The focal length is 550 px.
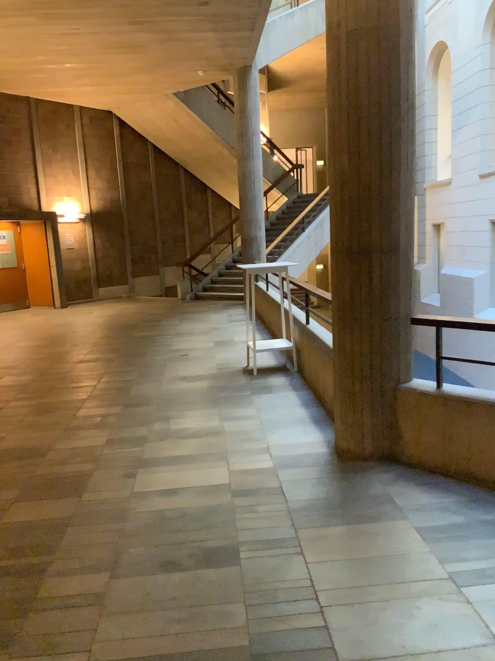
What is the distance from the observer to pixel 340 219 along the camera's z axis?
11.5 feet

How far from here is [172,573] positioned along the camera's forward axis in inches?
98.2

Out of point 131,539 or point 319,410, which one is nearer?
point 131,539

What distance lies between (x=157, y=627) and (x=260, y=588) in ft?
1.50

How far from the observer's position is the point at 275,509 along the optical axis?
3.05m

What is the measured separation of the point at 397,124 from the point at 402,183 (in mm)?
346

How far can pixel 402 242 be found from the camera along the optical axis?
11.3ft

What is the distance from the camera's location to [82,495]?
10.9 ft

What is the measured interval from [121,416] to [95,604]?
2.47m

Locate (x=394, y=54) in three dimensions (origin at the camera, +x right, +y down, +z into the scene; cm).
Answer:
(86, -155, 318)

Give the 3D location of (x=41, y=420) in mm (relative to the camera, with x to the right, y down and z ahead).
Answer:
(-1752, 833, 4691)

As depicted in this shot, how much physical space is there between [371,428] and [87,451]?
2.02m

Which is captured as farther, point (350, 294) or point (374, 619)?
point (350, 294)

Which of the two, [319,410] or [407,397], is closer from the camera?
[407,397]

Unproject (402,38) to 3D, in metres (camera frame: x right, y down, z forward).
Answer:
(0.90, -1.64, 3.17)

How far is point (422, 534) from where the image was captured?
2719 mm

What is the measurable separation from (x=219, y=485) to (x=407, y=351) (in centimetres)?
149

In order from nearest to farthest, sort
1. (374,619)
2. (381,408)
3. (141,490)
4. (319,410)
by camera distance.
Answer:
1. (374,619)
2. (141,490)
3. (381,408)
4. (319,410)

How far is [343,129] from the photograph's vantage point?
3.36 m

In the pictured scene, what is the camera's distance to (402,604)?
2.23 m

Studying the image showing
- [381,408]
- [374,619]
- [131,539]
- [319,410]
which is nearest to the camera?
[374,619]

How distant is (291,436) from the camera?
412 centimetres

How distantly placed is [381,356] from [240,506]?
128cm
